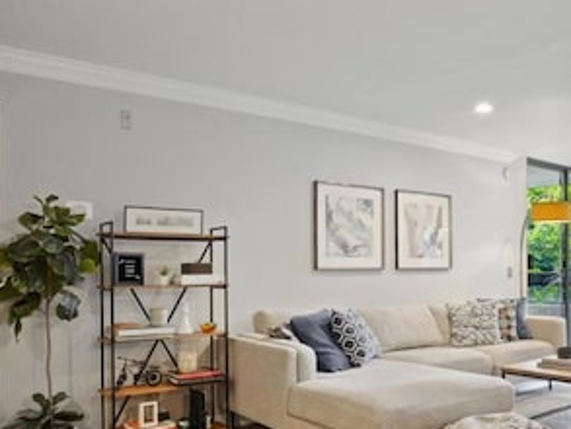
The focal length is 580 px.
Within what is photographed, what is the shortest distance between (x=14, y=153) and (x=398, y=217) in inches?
123

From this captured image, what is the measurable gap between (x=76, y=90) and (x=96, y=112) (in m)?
0.17

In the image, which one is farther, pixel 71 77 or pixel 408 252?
pixel 408 252

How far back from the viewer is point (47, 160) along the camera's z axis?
4.09m

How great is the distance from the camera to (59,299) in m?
4.02

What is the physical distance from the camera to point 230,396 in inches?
170

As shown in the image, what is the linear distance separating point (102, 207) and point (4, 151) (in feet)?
2.02

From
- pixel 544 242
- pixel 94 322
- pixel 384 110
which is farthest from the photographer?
pixel 544 242

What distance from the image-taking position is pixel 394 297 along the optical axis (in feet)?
17.9

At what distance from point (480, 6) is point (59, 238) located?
2729 millimetres

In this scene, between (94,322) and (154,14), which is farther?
(94,322)

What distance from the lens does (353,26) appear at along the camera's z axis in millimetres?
3343

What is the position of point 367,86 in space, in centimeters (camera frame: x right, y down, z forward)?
(63, -94, 439)

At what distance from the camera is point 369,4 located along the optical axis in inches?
121

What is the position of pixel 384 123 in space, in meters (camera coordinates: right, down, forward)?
(0.95, -0.83, 5.44)

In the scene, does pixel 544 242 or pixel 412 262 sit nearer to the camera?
pixel 412 262

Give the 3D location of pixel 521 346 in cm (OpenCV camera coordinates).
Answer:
(219, 122, 501)

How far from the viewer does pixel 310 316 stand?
4282 millimetres

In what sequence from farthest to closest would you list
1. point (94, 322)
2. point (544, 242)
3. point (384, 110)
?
1. point (544, 242)
2. point (384, 110)
3. point (94, 322)

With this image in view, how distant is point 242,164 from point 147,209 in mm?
834

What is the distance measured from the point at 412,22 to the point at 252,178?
196 centimetres

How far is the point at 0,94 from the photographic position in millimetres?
4020

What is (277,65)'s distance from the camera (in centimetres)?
403
